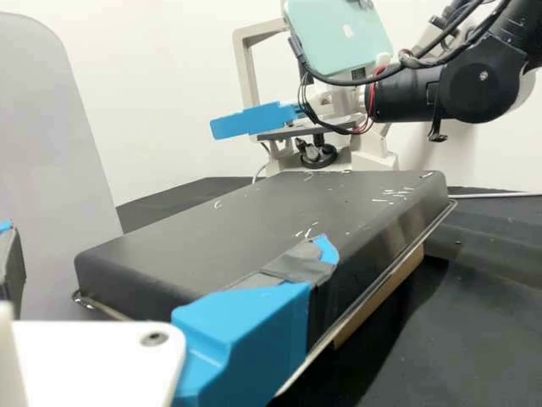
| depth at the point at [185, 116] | 1210 mm |
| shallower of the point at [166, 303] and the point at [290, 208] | The point at [166, 303] |
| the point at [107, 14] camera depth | 1024 mm |
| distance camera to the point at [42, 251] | 369 mm |
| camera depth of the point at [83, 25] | 985 mm |
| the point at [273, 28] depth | 664 mm |
